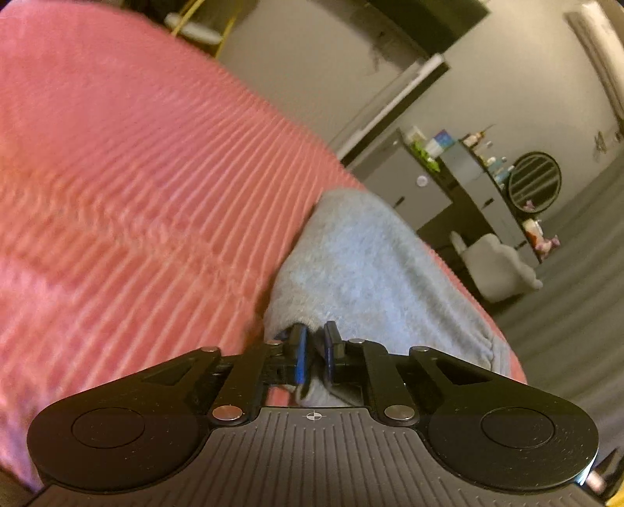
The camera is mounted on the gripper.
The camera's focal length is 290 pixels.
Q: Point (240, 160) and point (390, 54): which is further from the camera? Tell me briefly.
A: Point (390, 54) is the farther one.
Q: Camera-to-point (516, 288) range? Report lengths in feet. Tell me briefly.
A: Roughly 4.0 feet.
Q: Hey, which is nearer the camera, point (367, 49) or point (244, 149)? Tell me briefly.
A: That's point (244, 149).
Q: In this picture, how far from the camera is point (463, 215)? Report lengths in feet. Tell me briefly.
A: Around 4.5 feet.
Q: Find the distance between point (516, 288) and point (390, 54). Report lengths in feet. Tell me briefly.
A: I get 4.7 feet.
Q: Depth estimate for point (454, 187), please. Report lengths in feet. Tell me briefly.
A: Roughly 4.3 feet from the viewpoint.
